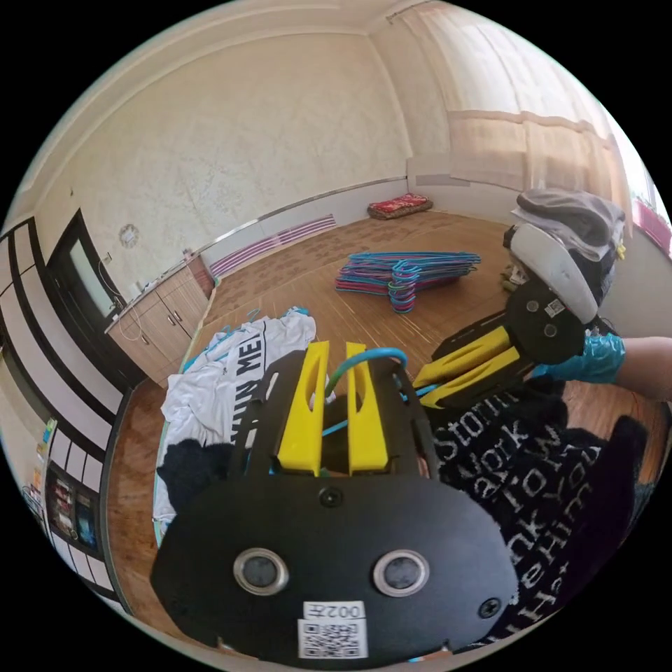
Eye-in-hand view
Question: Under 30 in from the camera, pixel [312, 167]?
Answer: no

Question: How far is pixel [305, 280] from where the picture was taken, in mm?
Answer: approx. 935 mm

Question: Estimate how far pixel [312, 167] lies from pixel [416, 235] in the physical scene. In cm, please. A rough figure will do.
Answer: approx. 121 cm

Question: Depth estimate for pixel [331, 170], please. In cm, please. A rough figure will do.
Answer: approx. 144 cm

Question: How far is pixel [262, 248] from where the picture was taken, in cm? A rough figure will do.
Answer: approx. 162 cm

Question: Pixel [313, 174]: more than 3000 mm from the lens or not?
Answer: no

